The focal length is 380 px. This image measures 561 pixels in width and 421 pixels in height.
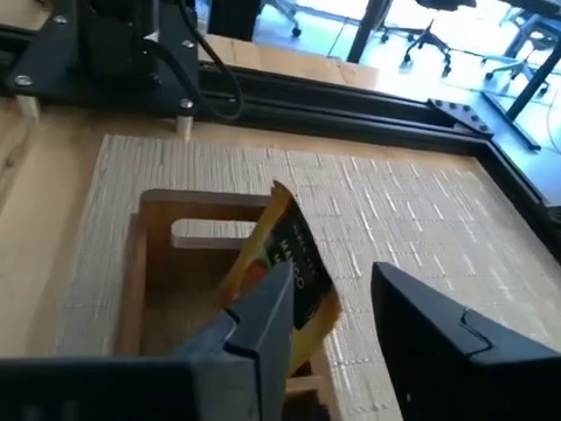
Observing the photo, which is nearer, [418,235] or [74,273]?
[74,273]

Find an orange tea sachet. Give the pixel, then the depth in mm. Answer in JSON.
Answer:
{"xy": [284, 264], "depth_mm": 103}

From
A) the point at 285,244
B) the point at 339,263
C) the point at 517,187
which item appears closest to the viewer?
the point at 285,244

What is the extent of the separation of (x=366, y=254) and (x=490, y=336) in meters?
0.21

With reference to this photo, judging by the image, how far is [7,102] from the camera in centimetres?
28.2

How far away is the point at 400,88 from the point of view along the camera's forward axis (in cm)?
49.8

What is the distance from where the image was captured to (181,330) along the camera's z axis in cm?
19.0

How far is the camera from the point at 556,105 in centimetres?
322.3

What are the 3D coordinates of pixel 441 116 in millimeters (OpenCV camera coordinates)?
(183, -107, 421)

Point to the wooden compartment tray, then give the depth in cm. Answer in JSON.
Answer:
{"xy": [156, 252], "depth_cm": 18.8}

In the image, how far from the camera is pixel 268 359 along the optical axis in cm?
6.7

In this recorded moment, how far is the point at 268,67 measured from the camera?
43.4cm

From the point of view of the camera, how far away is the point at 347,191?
31.2cm

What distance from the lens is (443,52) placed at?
316.6cm

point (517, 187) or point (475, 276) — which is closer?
point (475, 276)

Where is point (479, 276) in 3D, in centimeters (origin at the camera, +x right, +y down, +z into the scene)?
(15.1, 5.0, 27.9)

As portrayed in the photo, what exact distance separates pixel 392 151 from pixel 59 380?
372 millimetres

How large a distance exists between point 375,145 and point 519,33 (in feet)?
11.93

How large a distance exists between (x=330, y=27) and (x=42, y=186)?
3411 millimetres
